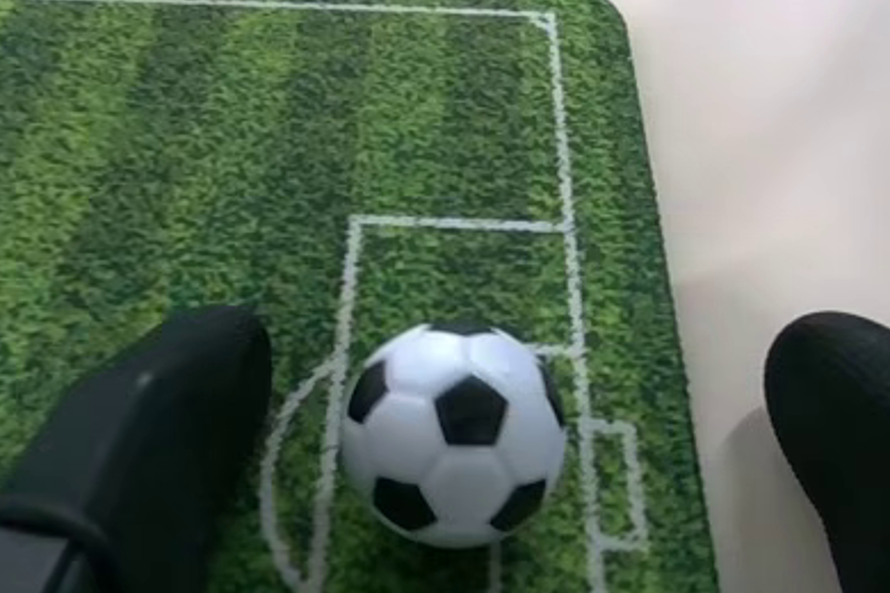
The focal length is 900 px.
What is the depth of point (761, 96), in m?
0.16
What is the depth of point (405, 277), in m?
0.12
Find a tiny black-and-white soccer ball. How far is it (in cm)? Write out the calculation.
Location: (450, 418)
Endpoints: (343, 435), (564, 435)
Apparent size = 564 − 343 = 221 px
Real size ≈ 2.2 cm
Distance = focal length × real size ÷ apparent size = 900 × 2.2 ÷ 221 = 9.0 cm
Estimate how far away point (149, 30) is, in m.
0.15
